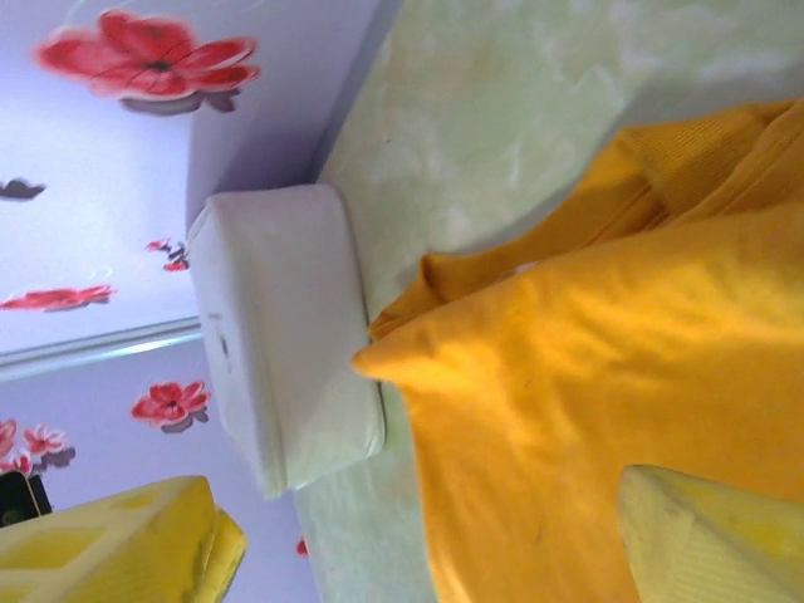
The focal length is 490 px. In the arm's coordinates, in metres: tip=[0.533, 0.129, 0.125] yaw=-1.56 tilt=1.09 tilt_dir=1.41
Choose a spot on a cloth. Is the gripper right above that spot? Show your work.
Cloth: pixel (646, 346)
Going straight down, the gripper lands at: (697, 387)
Gap right in the picture ≈ -0.014 m
Gap up in the picture ≈ 0.009 m
Picture right, in the arm's axes = (cos(yaw), sin(yaw)) = (cos(-1.56), sin(-1.56)) = (0.011, -1.000)
Picture up, in the arm's axes = (-sin(yaw), cos(yaw)) = (1.000, 0.011)
Move = gap right × picture right + gap up × picture up = -0.014 × (0.011, -1.000) + 0.009 × (1.000, 0.011) = (0.009, 0.014) m
Target = tip + move = (0.533, 0.129) + (0.009, 0.014) = (0.542, 0.143) m
Length of the move = √(0.009² + 0.014²) = 0.017 m
Lined up (within 0.02 m)? 0.017 < 0.02, so yes
